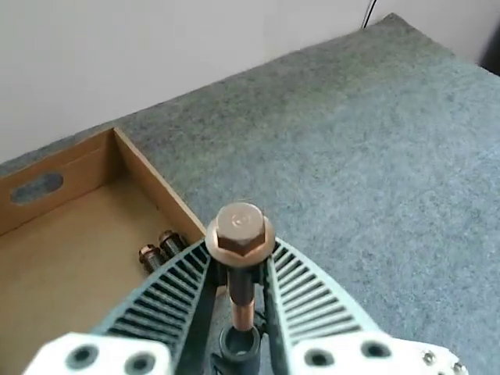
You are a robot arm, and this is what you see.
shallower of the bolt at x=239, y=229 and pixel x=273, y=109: bolt at x=239, y=229
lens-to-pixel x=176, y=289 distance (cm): 9.7
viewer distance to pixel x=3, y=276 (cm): 31.5
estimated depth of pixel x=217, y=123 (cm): 45.2
